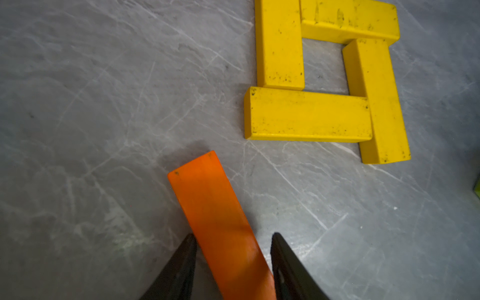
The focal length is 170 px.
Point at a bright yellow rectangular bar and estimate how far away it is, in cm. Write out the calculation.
Location: (285, 115)
Edge pixels: (307, 140), (309, 92)
Size in pixels = √((309 - 307)² + (140 - 92)²) = 48 px
Physical size ≈ 3.1 cm
Depth = focal length · physical size / size in pixels = 170 · 3.1 / 48 = 11.0 cm
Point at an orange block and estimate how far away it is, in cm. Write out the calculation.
Location: (199, 180)
Edge pixels: (199, 245), (248, 223)
Size in pixels = √((248 - 199)² + (245 - 223)²) = 54 px
Physical size ≈ 2.8 cm
Depth = focal length · physical size / size in pixels = 170 · 2.8 / 54 = 8.8 cm
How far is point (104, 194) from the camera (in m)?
0.10
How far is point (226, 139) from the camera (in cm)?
11.3
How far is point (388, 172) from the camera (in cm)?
13.8
